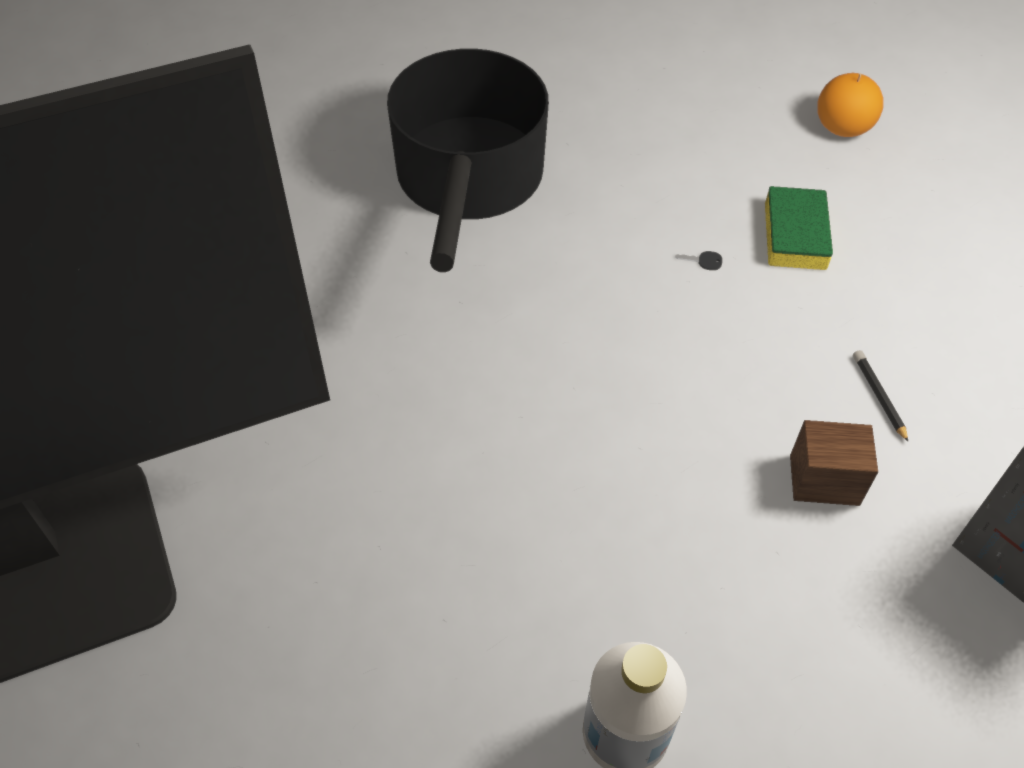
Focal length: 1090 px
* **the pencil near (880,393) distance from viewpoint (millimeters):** 1028
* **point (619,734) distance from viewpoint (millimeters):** 759
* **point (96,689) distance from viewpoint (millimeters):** 863
